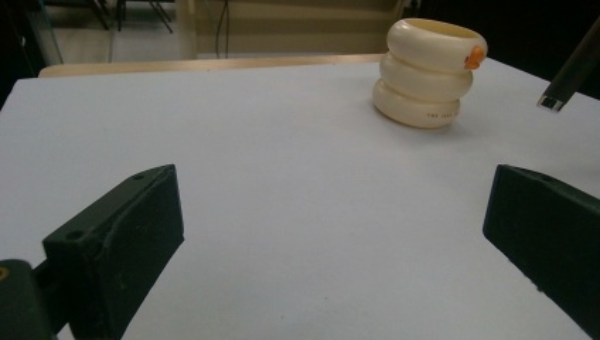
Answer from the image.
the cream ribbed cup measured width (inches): 4
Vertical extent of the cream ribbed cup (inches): 4
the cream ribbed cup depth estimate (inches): 12
